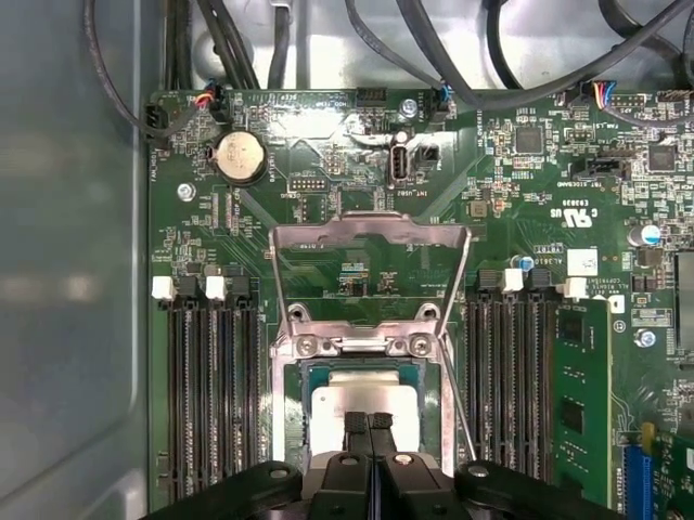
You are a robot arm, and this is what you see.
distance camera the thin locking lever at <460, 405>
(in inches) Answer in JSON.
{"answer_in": 7.0}

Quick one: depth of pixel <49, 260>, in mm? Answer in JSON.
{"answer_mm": 123}

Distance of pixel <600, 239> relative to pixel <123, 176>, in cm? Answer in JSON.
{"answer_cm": 19.8}

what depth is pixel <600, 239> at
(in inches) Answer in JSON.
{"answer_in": 7.2}

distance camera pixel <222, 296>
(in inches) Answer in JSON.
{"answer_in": 6.5}

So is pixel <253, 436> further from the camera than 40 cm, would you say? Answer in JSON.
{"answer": false}

